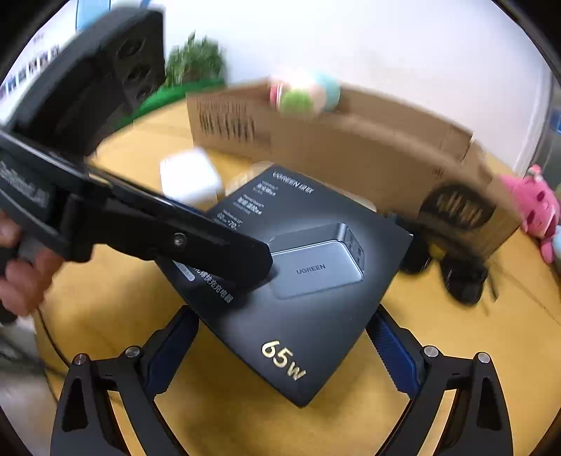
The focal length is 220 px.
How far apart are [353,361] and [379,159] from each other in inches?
6.29

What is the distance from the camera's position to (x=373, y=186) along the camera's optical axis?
0.186 m

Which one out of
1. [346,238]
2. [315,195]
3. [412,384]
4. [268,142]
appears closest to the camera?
[412,384]

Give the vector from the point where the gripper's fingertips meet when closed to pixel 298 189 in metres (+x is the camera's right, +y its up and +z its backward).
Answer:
(0.009, 0.070, -0.001)

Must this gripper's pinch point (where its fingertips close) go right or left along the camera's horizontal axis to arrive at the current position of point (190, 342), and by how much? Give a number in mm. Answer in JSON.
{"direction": "left", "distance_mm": 49}

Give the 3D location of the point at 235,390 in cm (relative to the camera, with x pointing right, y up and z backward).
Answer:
(-2.8, -9.0, -10.7)

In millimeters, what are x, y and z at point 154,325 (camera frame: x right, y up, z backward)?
(-94, -61, -130)

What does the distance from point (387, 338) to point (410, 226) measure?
0.129m

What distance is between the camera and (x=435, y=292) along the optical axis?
148 mm

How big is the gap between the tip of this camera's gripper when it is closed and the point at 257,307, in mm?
43

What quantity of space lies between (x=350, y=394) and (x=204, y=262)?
116mm

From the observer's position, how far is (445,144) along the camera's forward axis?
1.085 feet

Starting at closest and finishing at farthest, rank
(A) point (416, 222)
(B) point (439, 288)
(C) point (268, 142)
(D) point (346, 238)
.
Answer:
(D) point (346, 238) < (B) point (439, 288) < (A) point (416, 222) < (C) point (268, 142)

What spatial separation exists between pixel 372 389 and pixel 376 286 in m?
0.076

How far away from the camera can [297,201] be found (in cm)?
12.5

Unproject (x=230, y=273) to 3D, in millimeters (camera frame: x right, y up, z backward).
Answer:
(-20, -12, -84)

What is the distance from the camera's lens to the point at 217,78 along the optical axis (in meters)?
1.015

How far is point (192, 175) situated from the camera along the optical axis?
0.205 metres

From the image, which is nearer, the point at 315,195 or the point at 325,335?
the point at 325,335

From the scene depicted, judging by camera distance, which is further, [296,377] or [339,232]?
[339,232]

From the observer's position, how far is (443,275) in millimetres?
158

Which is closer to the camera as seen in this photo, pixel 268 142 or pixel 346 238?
pixel 346 238

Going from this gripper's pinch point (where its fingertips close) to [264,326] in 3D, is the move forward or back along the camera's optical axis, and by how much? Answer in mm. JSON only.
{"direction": "back", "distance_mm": 45}

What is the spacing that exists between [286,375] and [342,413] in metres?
0.068

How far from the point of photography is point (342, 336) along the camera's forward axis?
80 millimetres

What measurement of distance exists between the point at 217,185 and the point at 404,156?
0.174 metres

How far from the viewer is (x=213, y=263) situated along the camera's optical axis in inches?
3.03
